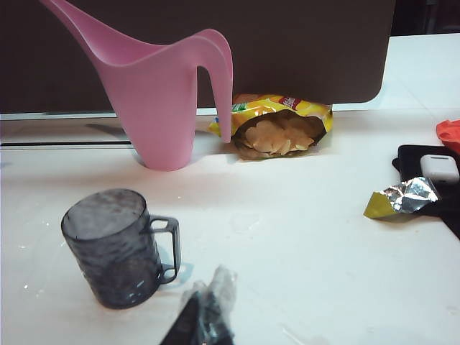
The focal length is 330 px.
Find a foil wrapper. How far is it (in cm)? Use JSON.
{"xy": [406, 197], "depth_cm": 40.6}
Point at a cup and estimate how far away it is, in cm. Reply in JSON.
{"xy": [108, 230], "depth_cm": 30.7}
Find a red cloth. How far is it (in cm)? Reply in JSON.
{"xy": [448, 129], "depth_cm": 53.4}
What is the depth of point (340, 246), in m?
0.378
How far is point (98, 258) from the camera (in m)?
0.300
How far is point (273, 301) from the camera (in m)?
0.323
